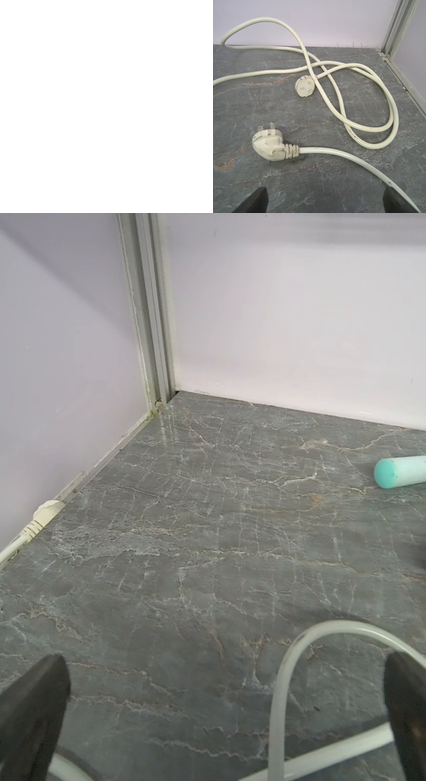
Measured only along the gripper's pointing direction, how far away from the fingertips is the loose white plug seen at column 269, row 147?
6.4 cm.
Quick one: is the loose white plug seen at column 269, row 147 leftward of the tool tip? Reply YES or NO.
YES.
